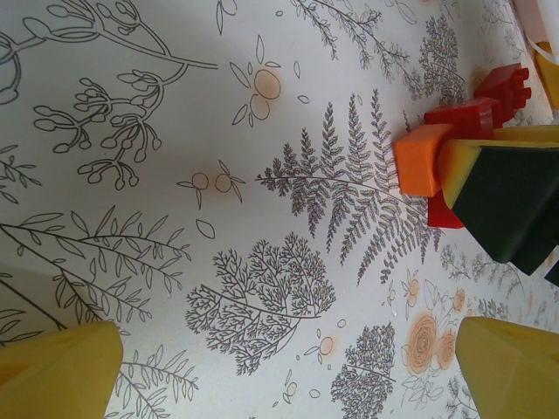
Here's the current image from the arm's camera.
1. If the gripper moves 0.49 meters in the direction it points, is it still short of the red lego at (x=503, y=85), or not? Reply YES or NO.
NO
2. How much do the fingers need to go left or right to get in line with the red lego at (x=503, y=85) (metres)? A rough figure will do.
Lining my fingers up with the red lego at (x=503, y=85) takes a sideways move of 0.16 meters to the right.
3. image from the wrist: is it up or down to get on the red lego at (x=503, y=85)
Judging by the wrist camera, the tool tip reaches alignment with the red lego at (x=503, y=85) by moving up.
